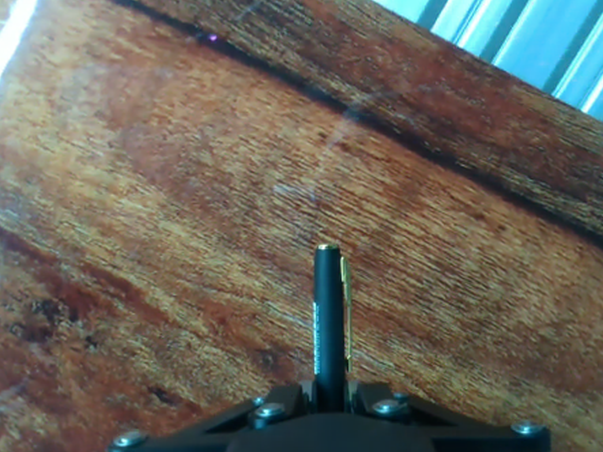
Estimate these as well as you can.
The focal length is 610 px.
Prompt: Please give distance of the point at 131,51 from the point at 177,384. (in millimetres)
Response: 204

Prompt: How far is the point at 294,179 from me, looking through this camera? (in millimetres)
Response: 362

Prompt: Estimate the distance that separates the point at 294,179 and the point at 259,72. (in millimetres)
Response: 64

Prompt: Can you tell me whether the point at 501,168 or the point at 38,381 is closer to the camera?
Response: point at 501,168

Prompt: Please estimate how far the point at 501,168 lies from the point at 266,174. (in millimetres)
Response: 137

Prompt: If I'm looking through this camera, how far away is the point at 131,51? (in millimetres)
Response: 359

